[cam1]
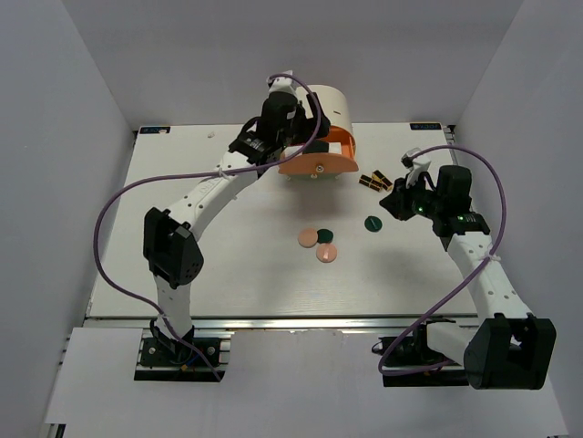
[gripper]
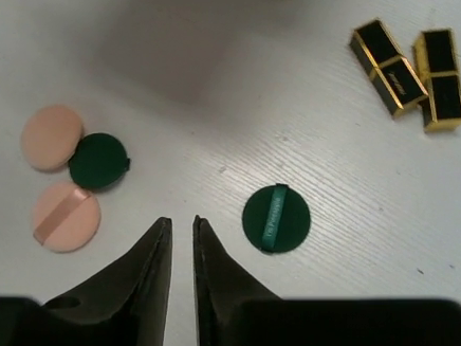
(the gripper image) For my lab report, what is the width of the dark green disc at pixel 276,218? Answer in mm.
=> 51
